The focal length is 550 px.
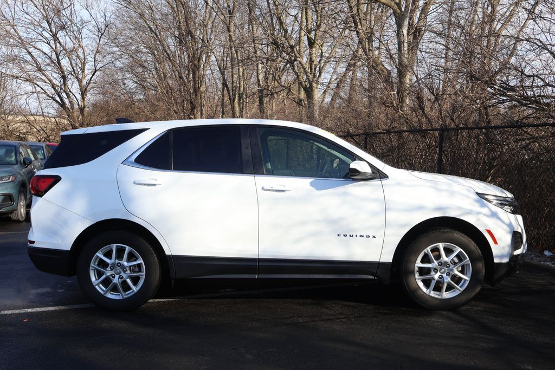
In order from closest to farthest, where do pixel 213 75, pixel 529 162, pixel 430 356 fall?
pixel 430 356 → pixel 529 162 → pixel 213 75

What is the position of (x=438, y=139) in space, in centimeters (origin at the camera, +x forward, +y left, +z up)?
(970, -284, 80)

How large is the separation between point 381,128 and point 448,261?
728cm

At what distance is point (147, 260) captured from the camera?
514cm

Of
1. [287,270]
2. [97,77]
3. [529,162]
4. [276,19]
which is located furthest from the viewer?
[97,77]

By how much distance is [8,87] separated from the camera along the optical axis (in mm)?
29391

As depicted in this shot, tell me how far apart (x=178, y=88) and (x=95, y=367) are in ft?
67.1

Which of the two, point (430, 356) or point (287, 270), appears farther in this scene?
point (287, 270)

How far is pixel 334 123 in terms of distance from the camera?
14.2 metres

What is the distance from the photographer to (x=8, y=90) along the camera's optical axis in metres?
29.4

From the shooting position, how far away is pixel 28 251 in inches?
206

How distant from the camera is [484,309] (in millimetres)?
5352

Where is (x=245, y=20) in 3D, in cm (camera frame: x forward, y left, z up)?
(1950, 114, 582)

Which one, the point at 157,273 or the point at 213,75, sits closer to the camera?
the point at 157,273

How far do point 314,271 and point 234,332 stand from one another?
96 centimetres

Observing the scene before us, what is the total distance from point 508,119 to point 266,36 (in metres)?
10.7

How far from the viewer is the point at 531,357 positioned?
406 cm

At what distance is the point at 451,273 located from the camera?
5.19m

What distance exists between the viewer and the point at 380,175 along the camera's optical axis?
5.24 m

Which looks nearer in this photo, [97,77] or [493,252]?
[493,252]

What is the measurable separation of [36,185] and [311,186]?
2.64m

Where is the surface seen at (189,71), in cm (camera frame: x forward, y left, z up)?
(2277, 362, 471)

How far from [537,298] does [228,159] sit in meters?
3.52
